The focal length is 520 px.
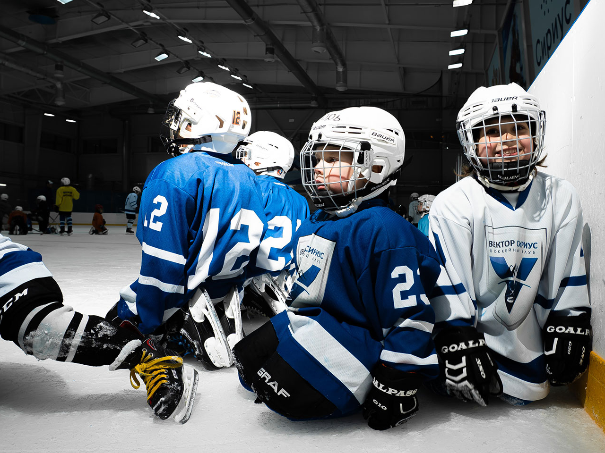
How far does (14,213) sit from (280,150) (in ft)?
33.9

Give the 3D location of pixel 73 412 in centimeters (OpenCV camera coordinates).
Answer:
(-73, 59, 165)

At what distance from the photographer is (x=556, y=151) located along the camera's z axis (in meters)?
2.16

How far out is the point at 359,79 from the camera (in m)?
16.6

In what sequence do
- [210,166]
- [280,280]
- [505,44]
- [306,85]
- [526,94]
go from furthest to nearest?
[306,85] > [505,44] > [280,280] > [210,166] > [526,94]

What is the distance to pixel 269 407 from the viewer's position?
1568 mm

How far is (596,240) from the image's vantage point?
167 cm

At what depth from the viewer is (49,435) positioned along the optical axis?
1.47m

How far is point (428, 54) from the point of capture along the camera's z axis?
1357cm

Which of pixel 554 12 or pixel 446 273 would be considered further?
pixel 554 12

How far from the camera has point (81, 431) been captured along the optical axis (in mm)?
1502

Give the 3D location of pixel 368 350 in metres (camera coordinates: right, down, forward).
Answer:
(0.19, 0.36, 1.50)

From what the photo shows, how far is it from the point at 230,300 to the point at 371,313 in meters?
0.98

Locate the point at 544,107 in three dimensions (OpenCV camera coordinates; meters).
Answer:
(1.14, -0.56, 2.41)

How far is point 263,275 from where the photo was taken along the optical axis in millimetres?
2762

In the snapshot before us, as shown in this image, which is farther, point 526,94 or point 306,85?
point 306,85

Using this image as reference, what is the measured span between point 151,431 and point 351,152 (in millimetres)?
1008

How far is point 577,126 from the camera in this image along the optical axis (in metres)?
1.87

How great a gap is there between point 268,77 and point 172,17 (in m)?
5.20

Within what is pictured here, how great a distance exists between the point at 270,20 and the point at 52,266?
355 inches

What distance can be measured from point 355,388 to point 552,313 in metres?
0.71

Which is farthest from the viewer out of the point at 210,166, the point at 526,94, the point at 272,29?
the point at 272,29

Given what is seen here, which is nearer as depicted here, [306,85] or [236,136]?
[236,136]
